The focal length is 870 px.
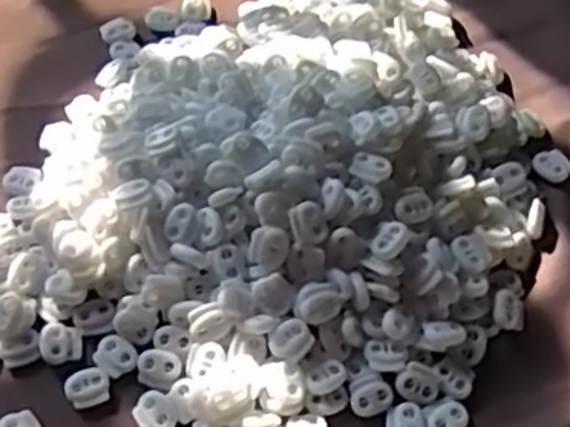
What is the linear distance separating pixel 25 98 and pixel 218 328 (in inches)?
7.91

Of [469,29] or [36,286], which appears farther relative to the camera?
[469,29]

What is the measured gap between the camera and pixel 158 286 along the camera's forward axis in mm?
452

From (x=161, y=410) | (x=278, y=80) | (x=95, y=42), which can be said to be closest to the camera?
(x=161, y=410)

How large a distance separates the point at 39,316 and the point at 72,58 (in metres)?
0.181

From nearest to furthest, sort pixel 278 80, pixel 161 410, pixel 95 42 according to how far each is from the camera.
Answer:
pixel 161 410, pixel 278 80, pixel 95 42

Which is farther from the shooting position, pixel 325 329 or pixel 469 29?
pixel 469 29

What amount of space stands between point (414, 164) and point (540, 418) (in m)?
0.147

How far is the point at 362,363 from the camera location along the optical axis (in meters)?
0.445

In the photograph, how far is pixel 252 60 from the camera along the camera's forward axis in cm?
52.7

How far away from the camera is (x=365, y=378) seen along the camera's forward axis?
0.443 m

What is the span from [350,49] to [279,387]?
0.675 ft

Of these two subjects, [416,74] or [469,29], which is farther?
[469,29]

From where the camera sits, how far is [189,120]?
48.3 centimetres

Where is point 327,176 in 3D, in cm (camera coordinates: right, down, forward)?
(2.2, -1.9, 46.2)

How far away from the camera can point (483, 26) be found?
590 mm

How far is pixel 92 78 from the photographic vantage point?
537 millimetres

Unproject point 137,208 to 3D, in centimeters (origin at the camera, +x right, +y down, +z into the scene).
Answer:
(-7.9, -0.2, 46.0)

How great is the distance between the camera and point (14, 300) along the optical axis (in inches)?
17.50

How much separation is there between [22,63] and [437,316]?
303mm

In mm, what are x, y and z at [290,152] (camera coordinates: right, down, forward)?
(2, -33, 463)

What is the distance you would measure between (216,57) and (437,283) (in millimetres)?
192

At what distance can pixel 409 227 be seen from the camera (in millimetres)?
462
